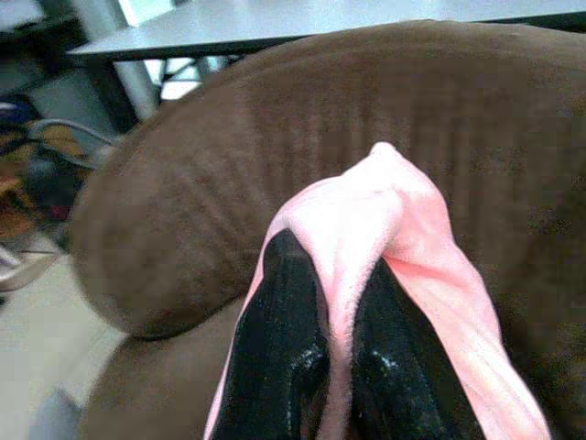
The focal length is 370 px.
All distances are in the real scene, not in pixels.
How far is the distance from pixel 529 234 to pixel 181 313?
474 millimetres

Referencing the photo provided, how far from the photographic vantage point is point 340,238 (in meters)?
0.075

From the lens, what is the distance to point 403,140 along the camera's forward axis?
0.450m

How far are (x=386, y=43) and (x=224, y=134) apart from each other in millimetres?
238

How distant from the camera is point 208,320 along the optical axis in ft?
1.952

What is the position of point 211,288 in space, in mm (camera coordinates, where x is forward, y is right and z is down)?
(578, -128, 111)

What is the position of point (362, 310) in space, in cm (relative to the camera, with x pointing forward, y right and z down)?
(6.5, 1.2, 1.6)

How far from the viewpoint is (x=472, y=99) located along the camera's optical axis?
1.324ft

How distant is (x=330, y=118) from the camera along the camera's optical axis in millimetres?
481

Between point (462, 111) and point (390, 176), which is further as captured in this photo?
point (462, 111)

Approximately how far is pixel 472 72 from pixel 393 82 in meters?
0.087

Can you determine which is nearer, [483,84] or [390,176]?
[390,176]

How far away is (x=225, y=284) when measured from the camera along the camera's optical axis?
58.7cm

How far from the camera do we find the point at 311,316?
62 millimetres

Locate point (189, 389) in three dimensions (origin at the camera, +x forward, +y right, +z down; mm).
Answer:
(502, -141, 234)

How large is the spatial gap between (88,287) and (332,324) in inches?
20.70

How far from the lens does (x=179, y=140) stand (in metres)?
0.507

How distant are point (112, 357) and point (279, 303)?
24.88 inches

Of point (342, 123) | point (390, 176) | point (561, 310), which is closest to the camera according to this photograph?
point (390, 176)

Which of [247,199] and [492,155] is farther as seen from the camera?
[247,199]

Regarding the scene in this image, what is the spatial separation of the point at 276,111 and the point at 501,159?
27.9 centimetres

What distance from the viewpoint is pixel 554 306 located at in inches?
14.66

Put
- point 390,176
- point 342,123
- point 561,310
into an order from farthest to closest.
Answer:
point 342,123
point 561,310
point 390,176
